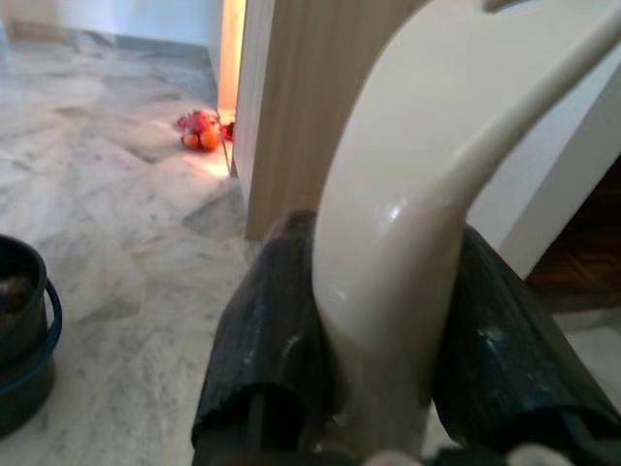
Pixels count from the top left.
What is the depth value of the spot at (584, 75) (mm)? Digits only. 75
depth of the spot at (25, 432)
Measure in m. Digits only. 0.735
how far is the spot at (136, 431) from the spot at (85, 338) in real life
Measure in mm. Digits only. 246
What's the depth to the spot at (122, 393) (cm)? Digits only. 79.4
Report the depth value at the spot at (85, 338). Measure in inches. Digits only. 34.0
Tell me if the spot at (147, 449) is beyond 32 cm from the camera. yes
